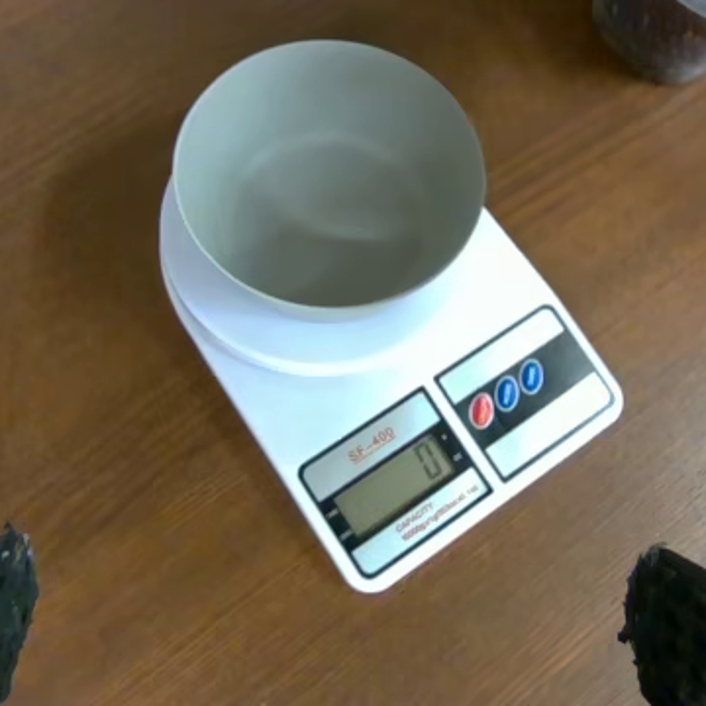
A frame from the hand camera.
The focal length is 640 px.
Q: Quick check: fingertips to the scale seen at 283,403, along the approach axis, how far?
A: Close to 17.0 cm.
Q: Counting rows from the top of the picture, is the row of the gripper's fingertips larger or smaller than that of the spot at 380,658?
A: The row number is smaller for the gripper's fingertips.
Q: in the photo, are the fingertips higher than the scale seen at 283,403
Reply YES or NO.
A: NO.
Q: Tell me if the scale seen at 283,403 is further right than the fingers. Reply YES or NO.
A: NO
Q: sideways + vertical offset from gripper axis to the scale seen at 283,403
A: Shift 2.5 cm to the left and 6.9 cm down.
